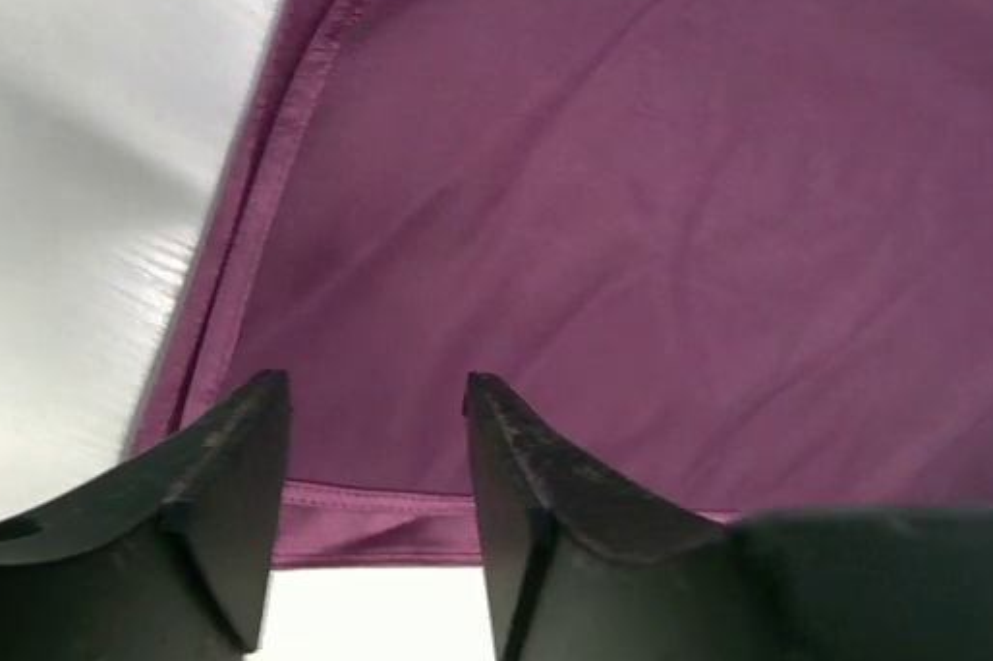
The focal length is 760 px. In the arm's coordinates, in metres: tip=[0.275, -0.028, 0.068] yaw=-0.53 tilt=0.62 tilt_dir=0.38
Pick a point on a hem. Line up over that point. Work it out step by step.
Hem: pixel (366, 513)
Spot straight below the gripper: (296, 282)
Error right in the picture ≈ 0.018 m
Error up in the picture ≈ -0.084 m
Picture right, in the arm's axes = (cos(yaw), sin(yaw)) = (cos(-0.53), sin(-0.53)) = (0.863, -0.506)
Picture up, in the arm's axes = (-sin(yaw), cos(yaw)) = (0.506, 0.863)
Move = error right × picture right + error up × picture up = 0.018 × (0.863, -0.506) + (-0.084) × (0.506, 0.863) = (-0.027, -0.082) m
Goal = tip + move = (0.275, -0.028) + (-0.027, -0.082) = (0.248, -0.110) m
Distance to move = √((-0.027)² + (-0.082)²) = 0.086 m
Lined up before the move (within 0.02 m)? 0.086 ≥ 0.02, so no
